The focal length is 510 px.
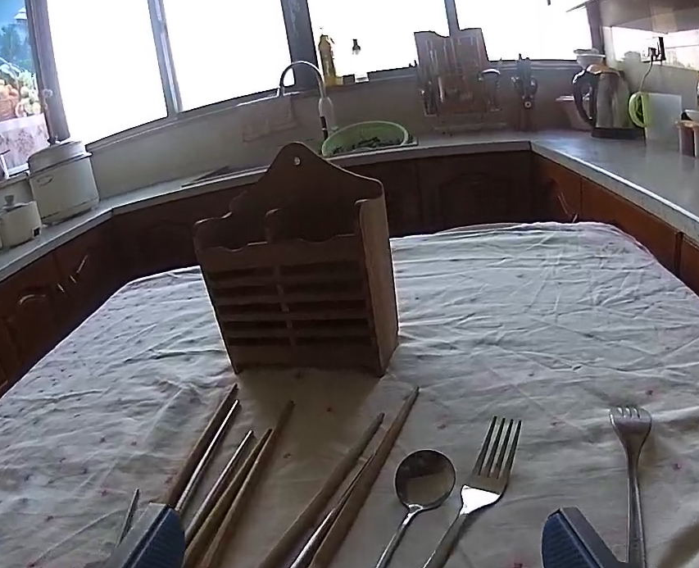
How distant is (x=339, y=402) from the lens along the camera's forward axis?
0.37 meters

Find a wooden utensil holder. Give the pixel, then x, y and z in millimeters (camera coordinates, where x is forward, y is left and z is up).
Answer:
(301,293), at (395, 37, -7)

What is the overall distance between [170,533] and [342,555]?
172 millimetres

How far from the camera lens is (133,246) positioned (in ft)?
5.61

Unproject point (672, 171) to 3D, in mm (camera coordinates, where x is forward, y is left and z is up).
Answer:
(825, -619, 246)

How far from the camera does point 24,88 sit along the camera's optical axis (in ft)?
6.66

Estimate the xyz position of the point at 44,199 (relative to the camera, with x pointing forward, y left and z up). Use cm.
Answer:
(167.5, 116.0, 37.1)

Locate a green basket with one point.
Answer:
(351, 138)

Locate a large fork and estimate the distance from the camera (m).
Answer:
(449, 539), 0.229 m

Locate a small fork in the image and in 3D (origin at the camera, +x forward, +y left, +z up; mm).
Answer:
(633, 474), at (240, -163, -102)

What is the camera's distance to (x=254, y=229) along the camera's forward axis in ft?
1.48

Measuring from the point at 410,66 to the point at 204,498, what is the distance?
6.649ft

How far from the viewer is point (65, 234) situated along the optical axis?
1.40 meters

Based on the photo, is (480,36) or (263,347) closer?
(263,347)

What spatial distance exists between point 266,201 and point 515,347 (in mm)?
249

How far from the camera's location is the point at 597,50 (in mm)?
1896

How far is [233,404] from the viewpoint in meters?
0.39

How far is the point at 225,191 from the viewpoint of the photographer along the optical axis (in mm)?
1607

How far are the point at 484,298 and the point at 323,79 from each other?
1.68 metres

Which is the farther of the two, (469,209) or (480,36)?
(480,36)

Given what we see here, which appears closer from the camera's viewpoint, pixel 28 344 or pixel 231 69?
pixel 28 344
